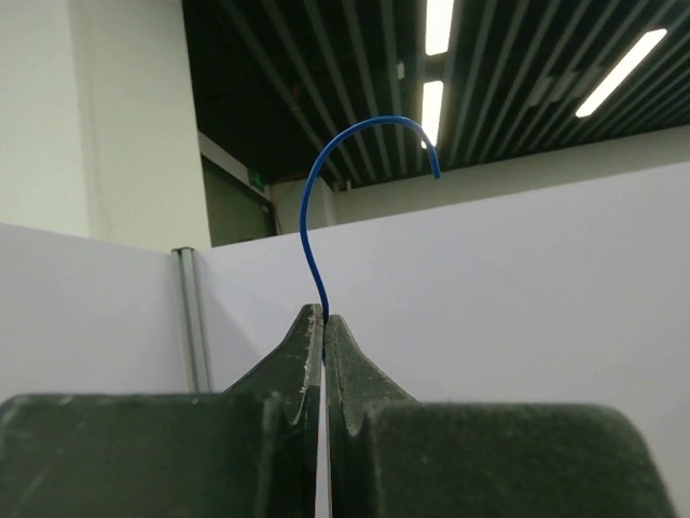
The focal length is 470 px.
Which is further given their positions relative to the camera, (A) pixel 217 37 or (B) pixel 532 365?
(A) pixel 217 37

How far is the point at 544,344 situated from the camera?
66.8 cm

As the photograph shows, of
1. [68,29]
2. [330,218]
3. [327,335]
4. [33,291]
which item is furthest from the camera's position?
[330,218]

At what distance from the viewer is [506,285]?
2.229ft

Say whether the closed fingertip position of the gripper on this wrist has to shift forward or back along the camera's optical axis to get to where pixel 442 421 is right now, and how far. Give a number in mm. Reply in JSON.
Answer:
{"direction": "back", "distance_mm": 115}

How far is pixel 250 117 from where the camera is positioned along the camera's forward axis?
306.2 cm

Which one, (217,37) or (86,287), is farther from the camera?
(217,37)

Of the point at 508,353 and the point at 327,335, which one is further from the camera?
the point at 508,353

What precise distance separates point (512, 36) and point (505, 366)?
255.1 cm

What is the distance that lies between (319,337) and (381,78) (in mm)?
3084

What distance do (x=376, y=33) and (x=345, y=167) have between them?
180.8cm

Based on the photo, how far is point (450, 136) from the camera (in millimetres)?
3844

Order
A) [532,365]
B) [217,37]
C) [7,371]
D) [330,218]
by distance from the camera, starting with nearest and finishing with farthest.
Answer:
1. [7,371]
2. [532,365]
3. [217,37]
4. [330,218]

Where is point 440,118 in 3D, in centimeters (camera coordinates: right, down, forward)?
(71.7, -106.0, 354.5)

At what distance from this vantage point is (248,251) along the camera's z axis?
0.764 m

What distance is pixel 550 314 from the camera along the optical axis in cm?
66.8

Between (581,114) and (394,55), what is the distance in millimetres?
1765

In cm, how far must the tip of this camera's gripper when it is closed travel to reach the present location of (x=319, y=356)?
4.3

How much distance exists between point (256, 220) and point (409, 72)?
1674 millimetres

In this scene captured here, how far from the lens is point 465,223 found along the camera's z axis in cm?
69.2

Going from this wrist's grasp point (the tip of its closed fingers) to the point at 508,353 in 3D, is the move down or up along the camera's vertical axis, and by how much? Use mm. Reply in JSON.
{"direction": "down", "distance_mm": 116}

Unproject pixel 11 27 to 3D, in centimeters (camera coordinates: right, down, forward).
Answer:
(-71.7, -49.7, 96.7)

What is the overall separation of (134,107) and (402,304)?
884mm

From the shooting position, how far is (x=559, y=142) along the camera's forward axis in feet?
13.480

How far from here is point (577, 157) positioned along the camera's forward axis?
170.28 inches

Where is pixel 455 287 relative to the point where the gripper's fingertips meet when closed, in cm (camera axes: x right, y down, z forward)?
(16.8, 2.2, 54.2)

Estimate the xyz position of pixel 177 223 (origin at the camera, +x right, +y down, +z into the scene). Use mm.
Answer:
(-467, -97, 1281)
